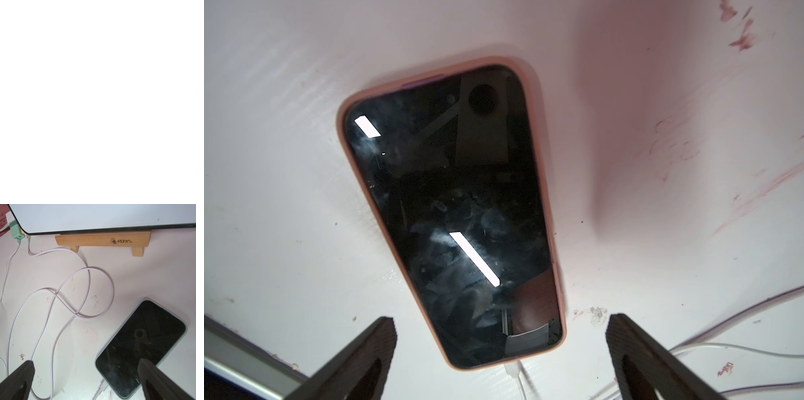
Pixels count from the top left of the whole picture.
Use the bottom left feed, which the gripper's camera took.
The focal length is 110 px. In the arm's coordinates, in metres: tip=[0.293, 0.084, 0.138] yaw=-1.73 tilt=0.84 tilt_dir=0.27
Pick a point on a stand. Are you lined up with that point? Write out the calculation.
Stand: pixel (102, 239)
Where the gripper would land if lowered straight down: (113, 352)
Gap right in the image ≈ 0.002 m
Gap up in the image ≈ 0.185 m
Image right, in the arm's axes = (cos(yaw), sin(yaw)) = (cos(-1.73), sin(-1.73)) = (-0.159, -0.987)
Image up, in the arm's axes = (-sin(yaw), cos(yaw)) = (0.987, -0.159)
Move = gap right × image right + gap up × image up = 0.002 × (-0.159, -0.987) + 0.185 × (0.987, -0.159) = (0.182, -0.031) m
Goal = tip + move = (0.293, 0.084) + (0.182, -0.031) = (0.475, 0.053) m
Distance to move = √(0.182² + (-0.031)²) = 0.185 m
Lined up (within 0.02 m)? 0.185 ≥ 0.02, so no
